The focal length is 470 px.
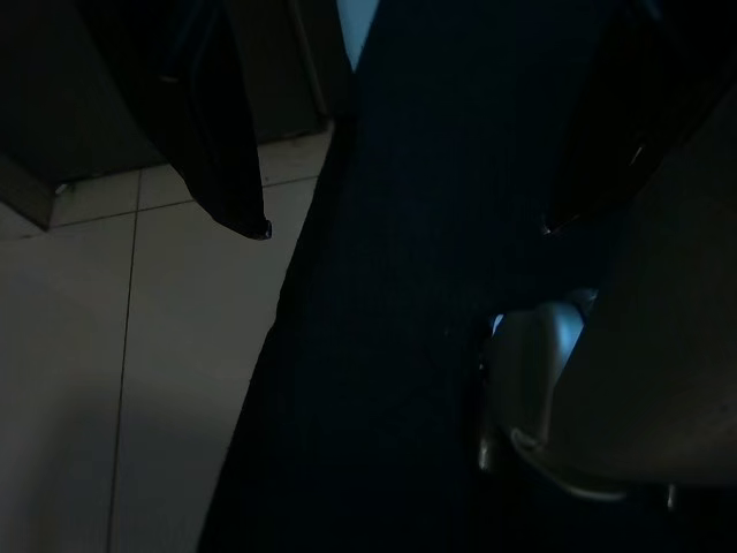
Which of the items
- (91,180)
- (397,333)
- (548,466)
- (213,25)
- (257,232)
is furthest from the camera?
(91,180)

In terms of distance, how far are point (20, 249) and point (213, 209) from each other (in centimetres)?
94.3

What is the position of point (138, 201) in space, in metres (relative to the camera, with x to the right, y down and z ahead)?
(-0.413, -0.126, 0.836)

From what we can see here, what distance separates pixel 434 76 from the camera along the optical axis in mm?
819

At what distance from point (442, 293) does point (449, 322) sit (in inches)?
1.66

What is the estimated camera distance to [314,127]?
838mm

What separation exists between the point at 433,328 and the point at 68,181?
73.7 centimetres

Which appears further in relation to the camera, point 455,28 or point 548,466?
point 455,28

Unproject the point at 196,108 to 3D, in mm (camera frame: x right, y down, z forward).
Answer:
(-26, -24, 70)

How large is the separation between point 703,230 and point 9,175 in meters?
1.04

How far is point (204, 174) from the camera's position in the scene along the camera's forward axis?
83mm

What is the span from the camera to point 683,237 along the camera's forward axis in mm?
144

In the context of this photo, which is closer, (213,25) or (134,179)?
(213,25)

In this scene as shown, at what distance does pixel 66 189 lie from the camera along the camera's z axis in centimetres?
85.4

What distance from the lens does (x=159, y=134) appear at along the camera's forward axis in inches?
2.96

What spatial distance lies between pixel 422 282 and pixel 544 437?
16.42 inches

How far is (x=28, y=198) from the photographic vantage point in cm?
84.9

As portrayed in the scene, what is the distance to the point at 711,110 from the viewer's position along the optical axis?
70 mm

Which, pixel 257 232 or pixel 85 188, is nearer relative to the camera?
pixel 257 232

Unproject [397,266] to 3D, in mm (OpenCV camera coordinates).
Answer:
(41, -6, 666)

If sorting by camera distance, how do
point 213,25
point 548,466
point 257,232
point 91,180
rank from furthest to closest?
1. point 91,180
2. point 548,466
3. point 257,232
4. point 213,25

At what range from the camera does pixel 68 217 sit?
0.84m

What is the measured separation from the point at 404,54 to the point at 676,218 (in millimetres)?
788
